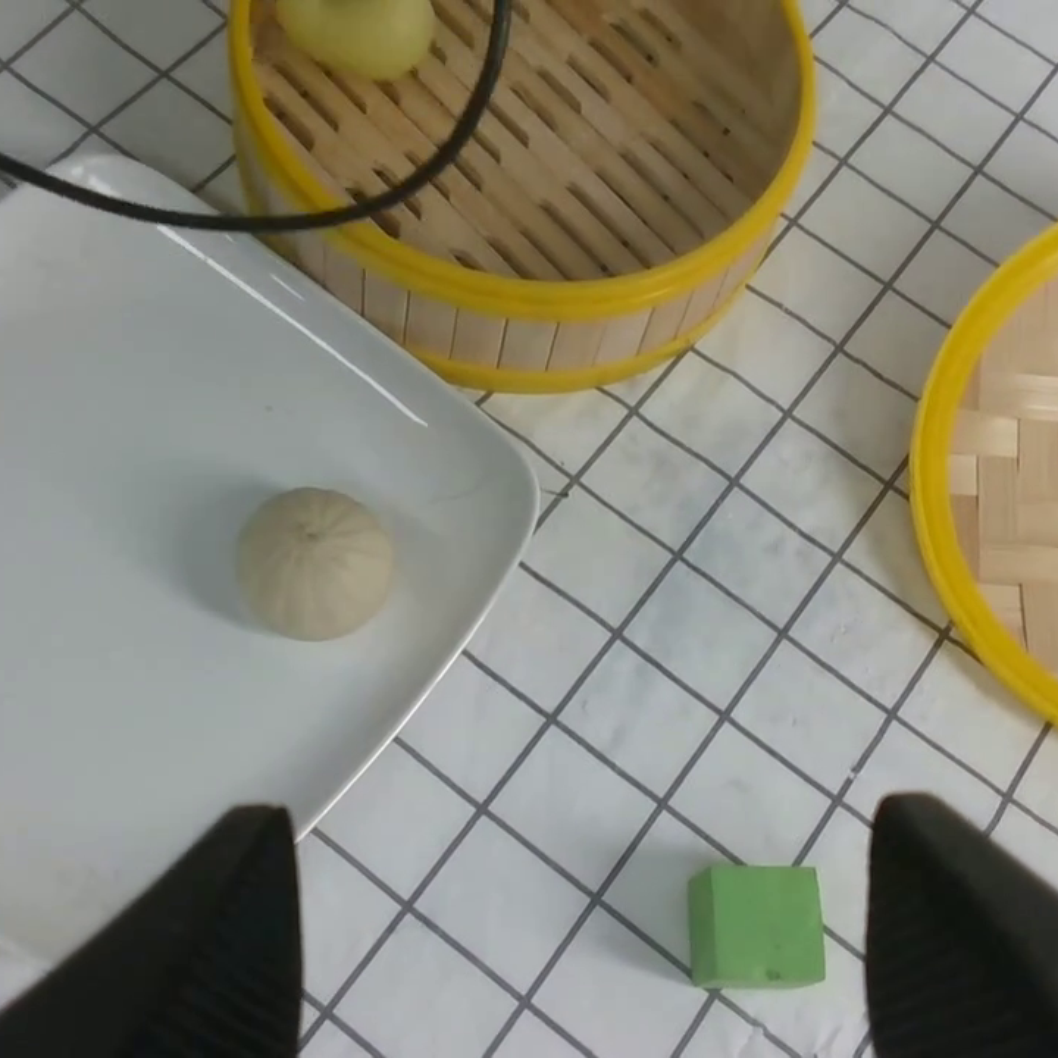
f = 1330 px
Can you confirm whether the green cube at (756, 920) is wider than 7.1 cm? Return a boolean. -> False
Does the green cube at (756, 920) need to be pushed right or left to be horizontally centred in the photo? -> Left
